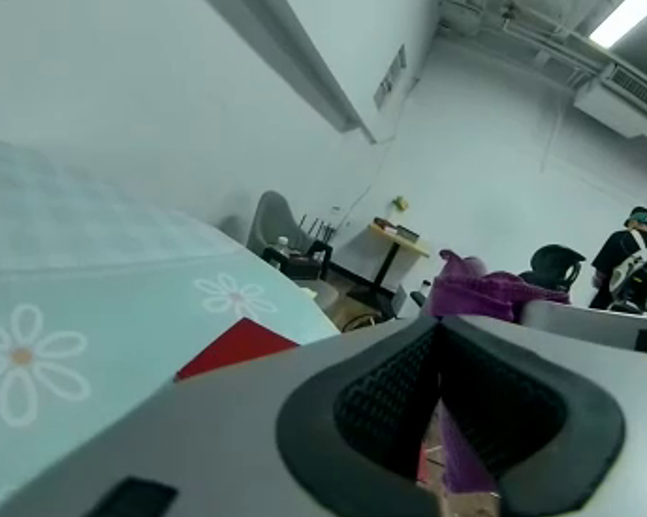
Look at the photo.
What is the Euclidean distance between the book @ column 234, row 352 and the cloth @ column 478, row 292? My estimate is 0.32 metres.
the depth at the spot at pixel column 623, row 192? I'd estimate 1.92 metres.
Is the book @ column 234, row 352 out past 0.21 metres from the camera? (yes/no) Yes
